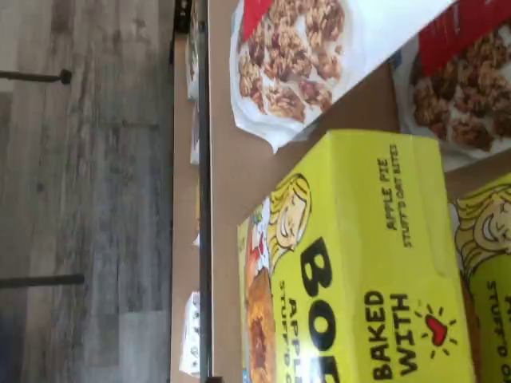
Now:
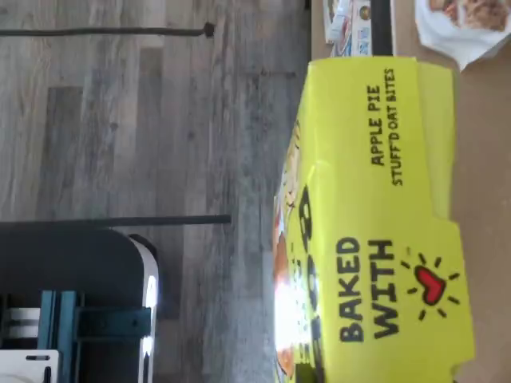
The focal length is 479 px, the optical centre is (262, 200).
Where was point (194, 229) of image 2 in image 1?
[40, 291]
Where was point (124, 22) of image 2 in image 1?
out of view
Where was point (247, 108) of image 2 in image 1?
[106, 159]
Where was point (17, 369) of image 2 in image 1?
out of view
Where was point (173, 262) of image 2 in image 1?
[14, 331]
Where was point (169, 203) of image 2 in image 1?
[11, 262]
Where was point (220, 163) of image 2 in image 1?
[74, 218]
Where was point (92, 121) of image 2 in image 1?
out of view
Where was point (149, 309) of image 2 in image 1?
out of view
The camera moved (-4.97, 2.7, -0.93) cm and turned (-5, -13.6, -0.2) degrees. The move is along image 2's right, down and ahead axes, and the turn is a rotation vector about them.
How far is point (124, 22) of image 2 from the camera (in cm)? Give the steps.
In image 1: out of view, so can't triangulate
Depth ≈ 119.1 cm
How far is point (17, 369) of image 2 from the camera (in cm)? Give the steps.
In image 1: out of view, so can't triangulate
Depth ≈ 60.9 cm
